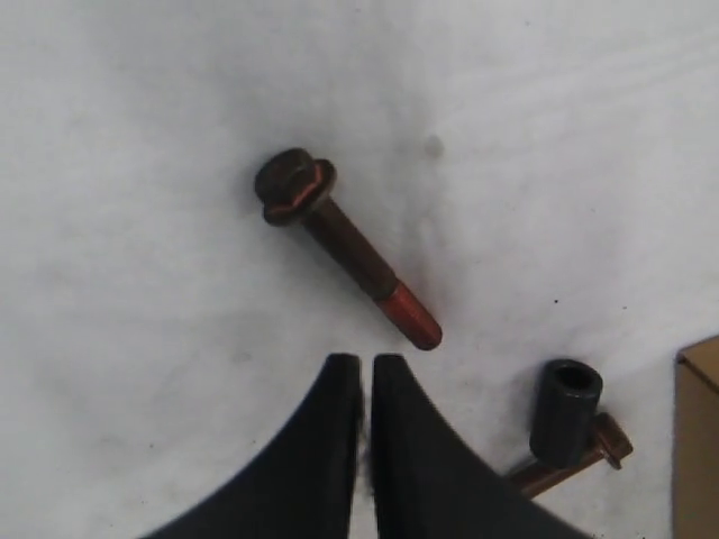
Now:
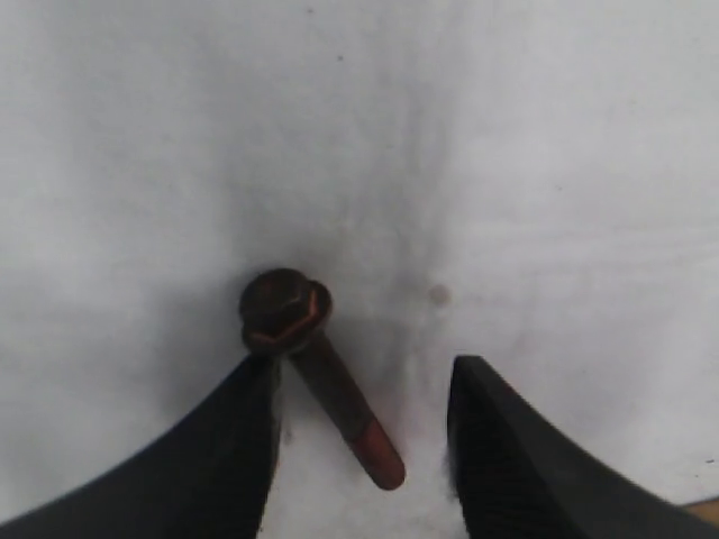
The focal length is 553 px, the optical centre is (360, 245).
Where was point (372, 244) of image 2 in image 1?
[362, 112]
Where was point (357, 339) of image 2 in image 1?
[370, 210]
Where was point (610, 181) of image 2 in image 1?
[576, 7]
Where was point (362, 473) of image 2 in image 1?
[403, 341]
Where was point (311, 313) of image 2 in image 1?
[318, 181]
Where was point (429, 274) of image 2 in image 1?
[422, 134]
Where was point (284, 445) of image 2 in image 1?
[327, 323]
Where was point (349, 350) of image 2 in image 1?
[365, 222]
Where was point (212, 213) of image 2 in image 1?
[214, 107]
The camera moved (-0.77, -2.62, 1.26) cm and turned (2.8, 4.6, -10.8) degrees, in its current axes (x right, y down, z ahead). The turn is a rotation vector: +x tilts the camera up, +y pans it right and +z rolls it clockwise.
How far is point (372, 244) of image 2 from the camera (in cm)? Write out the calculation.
In image 1: (362, 112)
Lens distortion: small
Without the rotation = (362, 112) rotated by (-2.8, -4.6, 10.8) degrees = (340, 139)
Disparity in y = 139 − 244 = -105 px
Pixels from centre = 139 − 245 = -106 px
Depth = (focal length × move down − pixels from centre × move ahead) / disparity = (553 × (-2.62) − (-106) × 1.26) / (-105) = (-1448.86 − (-133.56)) / (-105) = -1315.3 / (-105) = 12.5 cm
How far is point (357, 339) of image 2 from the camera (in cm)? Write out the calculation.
In image 1: (370, 210)
Lens distortion: small
Without the rotation = (370, 210) rotated by (-2.8, -4.6, 10.8) degrees = (330, 235)
Disparity in y = 235 − 339 = -104 px
Pixels from centre = 235 − 245 = -10 px
Depth = (focal length × move down − pixels from centre × move ahead) / disparity = (553 × (-2.62) − (-10) × 1.26) / (-104) = (-1448.86 − (-12.6)) / (-104) = -1436.26 / (-104) = 13.8 cm
